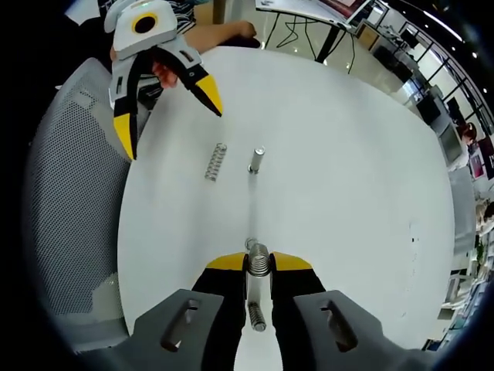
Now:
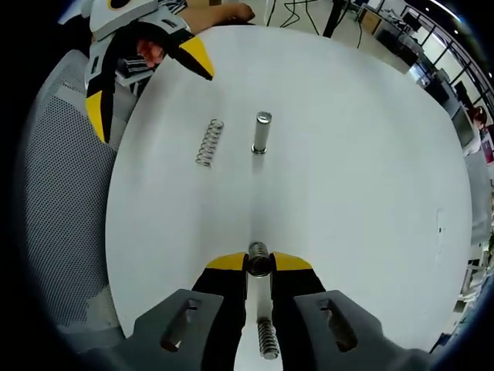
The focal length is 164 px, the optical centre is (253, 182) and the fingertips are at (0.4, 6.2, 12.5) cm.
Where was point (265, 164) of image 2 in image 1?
[259, 181]
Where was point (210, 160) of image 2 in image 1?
[215, 176]
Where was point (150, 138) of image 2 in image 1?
[162, 154]
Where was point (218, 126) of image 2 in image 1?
[223, 148]
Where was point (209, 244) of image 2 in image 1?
[210, 247]
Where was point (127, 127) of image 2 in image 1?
[140, 141]
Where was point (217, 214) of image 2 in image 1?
[220, 220]
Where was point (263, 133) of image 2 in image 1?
[258, 160]
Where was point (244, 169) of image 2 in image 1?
[242, 185]
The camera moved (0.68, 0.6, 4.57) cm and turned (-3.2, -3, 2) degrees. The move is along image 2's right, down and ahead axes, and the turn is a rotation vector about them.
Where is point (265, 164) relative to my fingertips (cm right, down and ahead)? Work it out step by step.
Match in image 1: (259, 181)
Lens distortion: small
With the camera's turn undone = (259, 181) rotated by (3.2, 3, -2) degrees = (267, 171)
Shift in y = 171 − 164 = 7 px, too small to triangulate
Estimated depth ≈ 16.9 cm
Right of the camera = (x − centre x) × depth ÷ focal length = (265 − 253) × 16.9 ÷ 164 = 1.2 cm
Down from the camera = (y − centre y) × depth ÷ focal length = (164 − 182) × 16.9 ÷ 164 = -1.9 cm
From the fingertips = (right, down, depth) − fingertips = (1.2, -1.9, 16.9) − (0.4, 6.2, 12.5) = (0.8, -8.1, 4.4) cm
Between the fingers? no
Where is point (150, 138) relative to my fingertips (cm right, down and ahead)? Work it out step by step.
Match in image 1: (162, 154)
Lens distortion: too large to triangulate
Estimated depth ≈ 17.4 cm
Right of the camera ≈ -13.2 cm
Down from the camera ≈ -5.7 cm
From the fingertips = (right, down, depth) − fingertips = (-13.2, -5.7, 17.4) − (0.4, 6.2, 12.5) = (-13.6, -11.9, 4.9) cm
Between the fingers? no
